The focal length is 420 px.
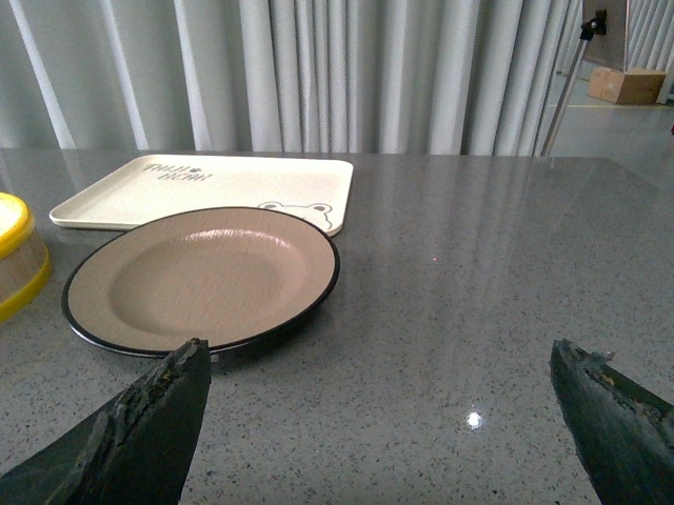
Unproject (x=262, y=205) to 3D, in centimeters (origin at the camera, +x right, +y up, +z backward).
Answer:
(-10.2, 7.1, -57.1)

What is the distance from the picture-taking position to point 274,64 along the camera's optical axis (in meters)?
0.719

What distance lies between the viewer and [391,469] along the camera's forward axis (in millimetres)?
247

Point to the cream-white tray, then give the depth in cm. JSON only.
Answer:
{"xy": [201, 190], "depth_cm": 62.1}

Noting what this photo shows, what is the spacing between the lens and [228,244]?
0.426 meters

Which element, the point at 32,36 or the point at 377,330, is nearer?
the point at 377,330

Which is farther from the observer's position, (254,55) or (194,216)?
(254,55)

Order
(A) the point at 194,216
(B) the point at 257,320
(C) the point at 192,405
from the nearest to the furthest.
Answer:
(C) the point at 192,405
(B) the point at 257,320
(A) the point at 194,216

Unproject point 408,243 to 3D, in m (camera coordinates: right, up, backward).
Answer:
(0.081, 0.016, -0.486)

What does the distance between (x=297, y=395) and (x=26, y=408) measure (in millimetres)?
184

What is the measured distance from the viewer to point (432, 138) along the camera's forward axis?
796mm

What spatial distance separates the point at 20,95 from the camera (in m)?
0.786

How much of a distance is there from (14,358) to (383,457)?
0.960 feet

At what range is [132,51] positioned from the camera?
0.709m

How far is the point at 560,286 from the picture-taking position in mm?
413

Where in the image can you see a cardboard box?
(623, 84)

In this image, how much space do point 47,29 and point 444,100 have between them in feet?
2.278

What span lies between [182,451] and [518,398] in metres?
0.268

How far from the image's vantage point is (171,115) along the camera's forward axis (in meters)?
0.798

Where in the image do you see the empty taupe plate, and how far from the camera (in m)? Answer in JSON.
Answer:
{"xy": [201, 276], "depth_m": 0.390}
